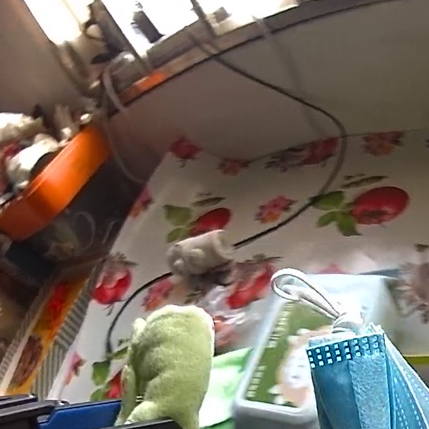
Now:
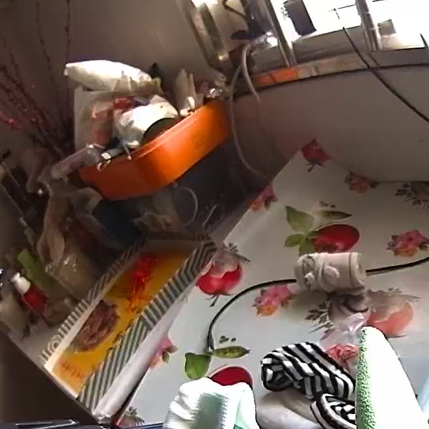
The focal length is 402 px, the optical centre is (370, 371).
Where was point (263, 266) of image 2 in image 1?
[149, 266]
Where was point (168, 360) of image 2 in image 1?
[79, 374]
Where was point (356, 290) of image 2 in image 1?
[224, 265]
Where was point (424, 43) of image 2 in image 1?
[254, 18]
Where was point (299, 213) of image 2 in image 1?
[178, 209]
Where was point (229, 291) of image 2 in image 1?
[122, 297]
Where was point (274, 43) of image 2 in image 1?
[131, 58]
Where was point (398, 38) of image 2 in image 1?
[232, 20]
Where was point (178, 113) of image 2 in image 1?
[58, 145]
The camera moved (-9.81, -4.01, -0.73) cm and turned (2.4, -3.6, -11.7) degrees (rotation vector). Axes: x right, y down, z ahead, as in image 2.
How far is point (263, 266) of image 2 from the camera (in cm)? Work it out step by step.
In image 1: (149, 266)
Lens distortion: too large to triangulate
Depth by eye: about 51.6 cm
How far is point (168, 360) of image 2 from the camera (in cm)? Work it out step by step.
In image 1: (79, 374)
Lens distortion: too large to triangulate
Depth by eye: about 46.3 cm
